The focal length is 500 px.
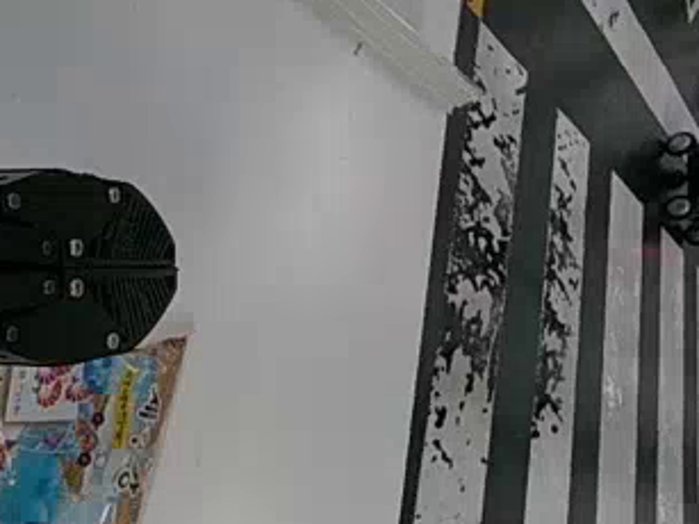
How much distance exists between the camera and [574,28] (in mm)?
2826

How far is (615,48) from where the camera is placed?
128.19 inches

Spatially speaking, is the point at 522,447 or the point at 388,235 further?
the point at 522,447

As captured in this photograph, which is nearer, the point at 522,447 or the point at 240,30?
the point at 240,30

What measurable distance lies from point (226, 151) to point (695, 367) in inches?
183.03

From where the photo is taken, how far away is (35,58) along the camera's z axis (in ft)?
0.911

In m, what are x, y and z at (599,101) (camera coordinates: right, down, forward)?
(1.486, -0.956, 2.998)

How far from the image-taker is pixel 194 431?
325 mm

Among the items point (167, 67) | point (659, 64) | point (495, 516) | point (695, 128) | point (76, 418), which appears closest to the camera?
point (76, 418)

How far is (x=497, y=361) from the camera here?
6.562 ft

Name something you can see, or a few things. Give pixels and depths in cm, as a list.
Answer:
- bag (71,459): 22.8 cm

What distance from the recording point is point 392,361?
0.466 metres

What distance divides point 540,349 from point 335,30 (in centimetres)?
208.5

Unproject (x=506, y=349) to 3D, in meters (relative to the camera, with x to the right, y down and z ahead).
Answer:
(0.640, 0.361, 2.053)

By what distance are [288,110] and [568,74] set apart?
274.3cm

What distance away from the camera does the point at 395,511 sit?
45.0 centimetres

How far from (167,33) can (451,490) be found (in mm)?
1757

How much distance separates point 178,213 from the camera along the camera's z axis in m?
0.331
